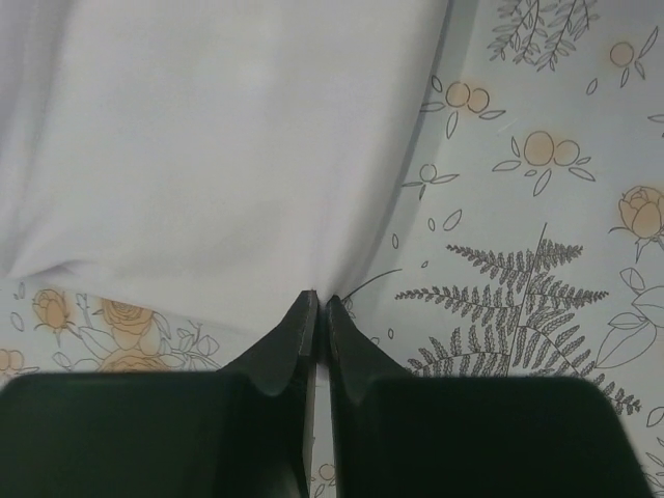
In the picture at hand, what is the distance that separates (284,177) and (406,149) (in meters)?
0.049

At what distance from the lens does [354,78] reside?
0.152 m

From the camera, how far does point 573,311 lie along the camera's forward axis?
0.504 feet

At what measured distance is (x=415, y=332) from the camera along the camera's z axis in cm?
16.3

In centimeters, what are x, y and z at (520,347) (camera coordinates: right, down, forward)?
(7.7, 3.7, 15.7)

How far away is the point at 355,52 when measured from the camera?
5.95 inches

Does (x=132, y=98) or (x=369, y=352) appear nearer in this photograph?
(x=369, y=352)

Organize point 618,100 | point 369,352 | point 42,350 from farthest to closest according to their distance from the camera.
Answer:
point 42,350, point 618,100, point 369,352

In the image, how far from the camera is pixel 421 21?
14.7 centimetres

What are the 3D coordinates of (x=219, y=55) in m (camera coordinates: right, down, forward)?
(-0.042, -0.079, 0.161)

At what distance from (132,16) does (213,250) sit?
0.331 feet

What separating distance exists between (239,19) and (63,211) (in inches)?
4.30

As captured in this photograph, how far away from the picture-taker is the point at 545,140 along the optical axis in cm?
15.2

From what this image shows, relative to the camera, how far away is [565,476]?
28mm

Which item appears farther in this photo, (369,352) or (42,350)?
(42,350)

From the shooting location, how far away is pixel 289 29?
0.155m

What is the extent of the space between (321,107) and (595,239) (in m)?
0.115

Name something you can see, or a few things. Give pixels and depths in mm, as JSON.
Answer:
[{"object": "white t-shirt", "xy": [208, 134], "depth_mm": 166}]
